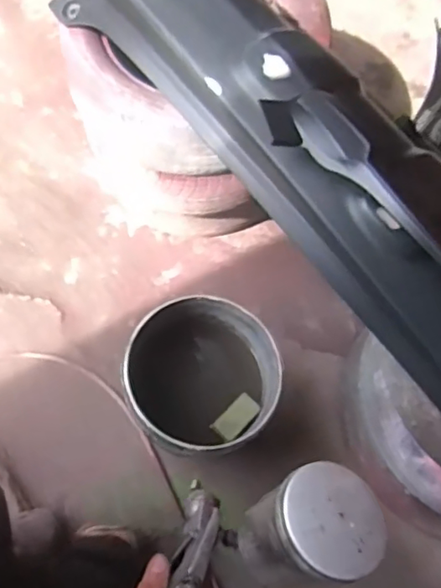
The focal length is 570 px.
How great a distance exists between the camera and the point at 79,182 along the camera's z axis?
1.544m

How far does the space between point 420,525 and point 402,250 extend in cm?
73.7

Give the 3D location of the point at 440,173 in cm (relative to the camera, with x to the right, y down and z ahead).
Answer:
(30.2, -16.6, 82.5)

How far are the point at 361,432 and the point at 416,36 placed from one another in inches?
50.47

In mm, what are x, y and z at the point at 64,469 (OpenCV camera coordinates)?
(-392, 440, 1371)

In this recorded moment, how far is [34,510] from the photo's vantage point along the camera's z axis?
3.920 feet

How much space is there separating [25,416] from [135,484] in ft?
1.085

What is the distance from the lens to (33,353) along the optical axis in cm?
138.4

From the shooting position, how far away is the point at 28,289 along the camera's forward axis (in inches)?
56.90

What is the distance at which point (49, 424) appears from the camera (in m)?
1.385

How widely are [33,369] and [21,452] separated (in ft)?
0.707

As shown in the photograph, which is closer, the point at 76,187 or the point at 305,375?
the point at 305,375

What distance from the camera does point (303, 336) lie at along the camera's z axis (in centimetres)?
154.5

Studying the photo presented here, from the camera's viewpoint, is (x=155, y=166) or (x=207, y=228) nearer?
(x=155, y=166)

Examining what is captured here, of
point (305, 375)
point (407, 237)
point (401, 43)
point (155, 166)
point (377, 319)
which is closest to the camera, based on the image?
point (407, 237)

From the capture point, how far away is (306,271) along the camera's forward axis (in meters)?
1.472

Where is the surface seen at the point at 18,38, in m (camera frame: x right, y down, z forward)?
(-0.610, -0.768, 1.676)

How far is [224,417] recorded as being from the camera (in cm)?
114.4

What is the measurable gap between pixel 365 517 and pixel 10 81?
1.620 metres

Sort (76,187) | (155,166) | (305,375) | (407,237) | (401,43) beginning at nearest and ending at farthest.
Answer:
(407,237) < (155,166) < (305,375) < (76,187) < (401,43)

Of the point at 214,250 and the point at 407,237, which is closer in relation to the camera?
the point at 407,237

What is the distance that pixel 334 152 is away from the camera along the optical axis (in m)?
0.742

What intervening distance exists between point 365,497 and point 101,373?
1044 millimetres
